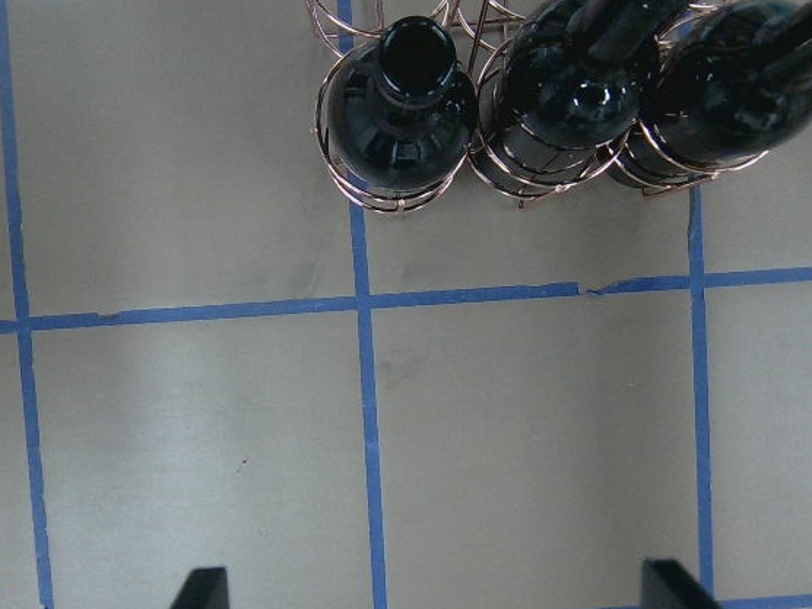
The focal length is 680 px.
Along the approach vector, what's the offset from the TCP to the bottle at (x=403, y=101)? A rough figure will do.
0.09 m
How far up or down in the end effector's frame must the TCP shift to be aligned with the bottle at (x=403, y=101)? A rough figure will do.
up: 0.13 m
